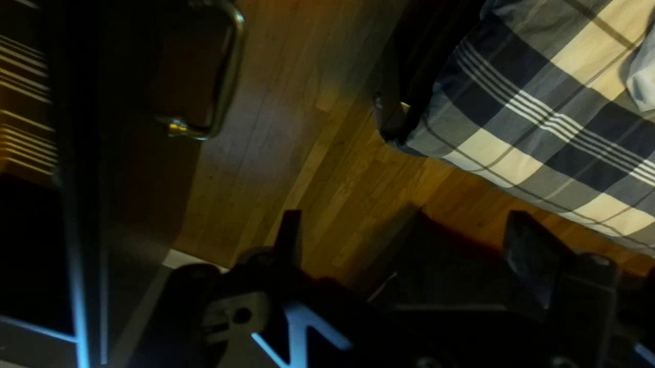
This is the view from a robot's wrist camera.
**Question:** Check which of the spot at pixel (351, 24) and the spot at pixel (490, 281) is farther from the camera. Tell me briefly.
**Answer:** It's the spot at pixel (490, 281).

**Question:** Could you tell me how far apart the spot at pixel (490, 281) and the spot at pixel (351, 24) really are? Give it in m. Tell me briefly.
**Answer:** About 1.15 m.

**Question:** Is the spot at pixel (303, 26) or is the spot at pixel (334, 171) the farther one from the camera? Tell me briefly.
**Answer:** I'd go with the spot at pixel (334, 171).

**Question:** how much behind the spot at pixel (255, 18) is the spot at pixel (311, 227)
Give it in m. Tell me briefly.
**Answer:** Around 0.65 m deeper.

